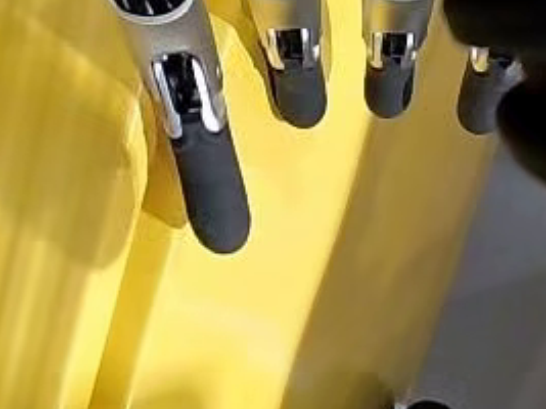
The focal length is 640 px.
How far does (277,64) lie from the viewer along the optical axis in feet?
0.515

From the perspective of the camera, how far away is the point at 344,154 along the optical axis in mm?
231

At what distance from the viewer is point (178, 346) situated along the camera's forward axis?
15.8 cm

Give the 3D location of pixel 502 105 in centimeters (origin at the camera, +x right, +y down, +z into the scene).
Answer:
(2.3, -1.0, 6.4)

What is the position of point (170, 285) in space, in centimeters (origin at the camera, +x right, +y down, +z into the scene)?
(-2.2, 1.8, 14.3)

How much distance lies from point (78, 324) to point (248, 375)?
8.5cm

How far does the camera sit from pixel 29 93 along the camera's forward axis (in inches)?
4.78

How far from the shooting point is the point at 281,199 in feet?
0.633

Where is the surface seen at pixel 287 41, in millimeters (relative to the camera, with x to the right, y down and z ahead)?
(4, -37, 149)

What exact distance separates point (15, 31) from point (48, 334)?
0.058m

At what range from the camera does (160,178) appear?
0.133m

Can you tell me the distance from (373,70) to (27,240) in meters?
0.098

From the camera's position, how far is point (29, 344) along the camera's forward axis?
134 millimetres

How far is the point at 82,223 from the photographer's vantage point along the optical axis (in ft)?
0.422

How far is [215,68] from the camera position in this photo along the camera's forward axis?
114mm

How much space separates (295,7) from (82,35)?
1.72 inches

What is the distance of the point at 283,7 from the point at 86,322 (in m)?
0.077
